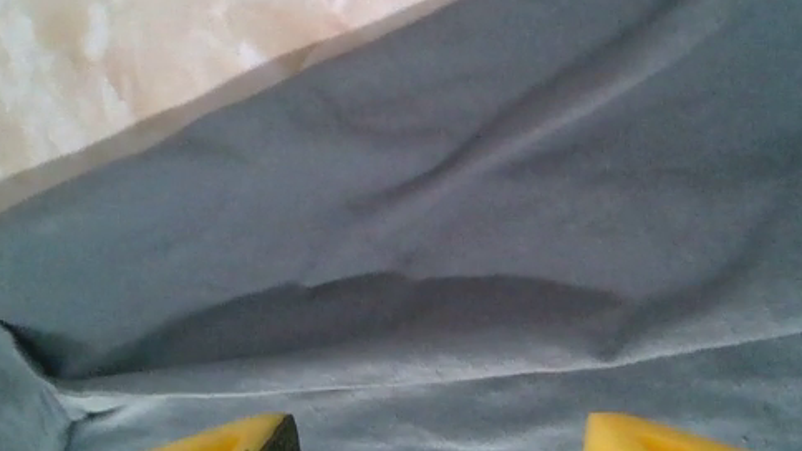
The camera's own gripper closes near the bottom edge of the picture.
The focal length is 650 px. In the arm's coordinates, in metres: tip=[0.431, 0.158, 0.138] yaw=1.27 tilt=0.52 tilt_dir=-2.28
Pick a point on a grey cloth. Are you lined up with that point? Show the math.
Grey cloth: pixel (652, 179)
Where the gripper would land: (624, 226)
Gap right in the image ≈ 0.007 m
Gap up in the image ≈ 0.016 m
Image right, in the arm's axes = (cos(yaw), sin(yaw)) = (cos(1.27), sin(1.27)) = (0.296, 0.955)
Image up, in the arm's axes = (-sin(yaw), cos(yaw)) = (-0.955, 0.296)
Move = gap right * image right + gap up * image up = 0.007 * (0.296, 0.955) + 0.016 * (-0.955, 0.296) = (-0.013, 0.011) m
New position = tip + move = (0.431, 0.158) + (-0.013, 0.011) = (0.418, 0.169) m
Distance to move = sqrt((-0.013)^2 + 0.011^2) = 0.017 m
Lined up (within 0.02 m)? 0.017 < 0.02, so yes
